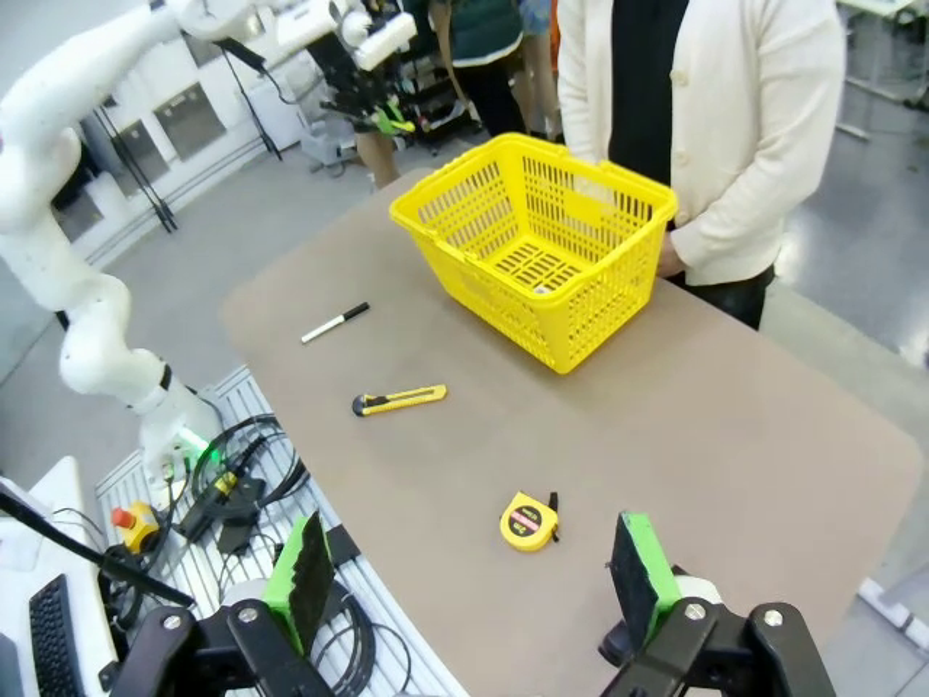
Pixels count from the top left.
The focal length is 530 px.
**Can you tell how far the marker is from the camera?**
About 0.910 m

**Estimate the distance from the camera to the tape measure.**
About 0.577 m

**the depth at the knife?**
About 0.757 m

**Could you tell me the width of the tape measure?**
About 0.065 m

